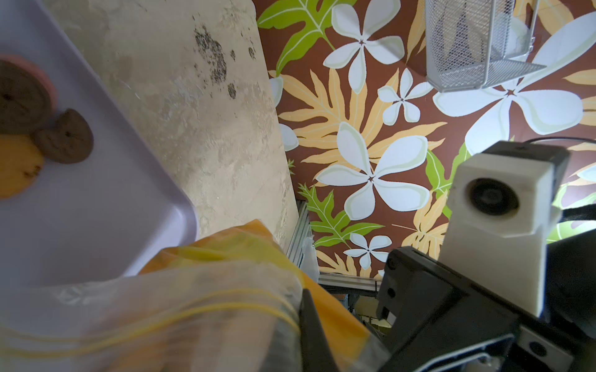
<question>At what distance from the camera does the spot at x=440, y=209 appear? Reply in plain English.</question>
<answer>The camera sees the spot at x=440, y=209 at a depth of 50.3 cm.</answer>
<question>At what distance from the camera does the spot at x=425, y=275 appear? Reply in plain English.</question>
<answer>The camera sees the spot at x=425, y=275 at a depth of 13.2 cm.</answer>
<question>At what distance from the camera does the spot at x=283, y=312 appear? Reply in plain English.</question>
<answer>The camera sees the spot at x=283, y=312 at a depth of 8.0 cm.</answer>
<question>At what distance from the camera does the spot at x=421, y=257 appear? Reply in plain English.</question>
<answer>The camera sees the spot at x=421, y=257 at a depth of 15.4 cm.</answer>
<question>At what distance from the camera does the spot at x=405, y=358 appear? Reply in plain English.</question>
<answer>The camera sees the spot at x=405, y=358 at a depth of 9.2 cm.</answer>
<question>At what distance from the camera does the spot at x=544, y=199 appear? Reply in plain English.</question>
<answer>The camera sees the spot at x=544, y=199 at a depth of 9.0 cm.</answer>
